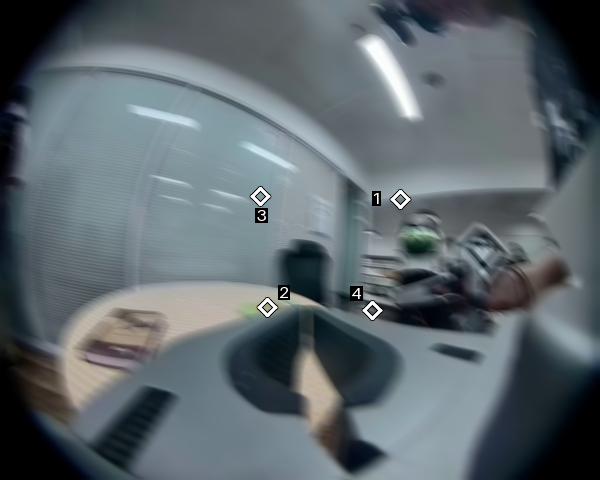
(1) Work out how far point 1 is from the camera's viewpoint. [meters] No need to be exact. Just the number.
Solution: 2.3
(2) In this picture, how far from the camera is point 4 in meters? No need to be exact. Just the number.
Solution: 2.2
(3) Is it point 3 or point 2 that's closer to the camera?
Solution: point 2
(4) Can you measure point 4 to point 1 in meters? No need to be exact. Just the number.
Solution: 2.1
